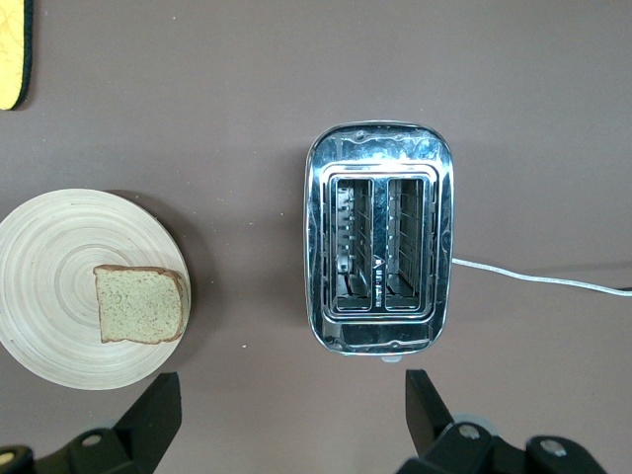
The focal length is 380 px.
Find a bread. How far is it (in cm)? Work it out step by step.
Position in the image: (143, 300)
Edge pixels: (141, 267), (141, 342)
Span in pixels = 342 - 267 = 75 px
Real span ≈ 11.1 cm
Depth = focal length · real span / span in pixels = 380 · 11.1 / 75 = 56.2 cm
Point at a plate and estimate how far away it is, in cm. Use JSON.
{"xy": [64, 232], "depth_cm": 55.8}
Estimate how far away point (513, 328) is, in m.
0.601
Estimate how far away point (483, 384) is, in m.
0.616
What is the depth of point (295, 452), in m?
0.635
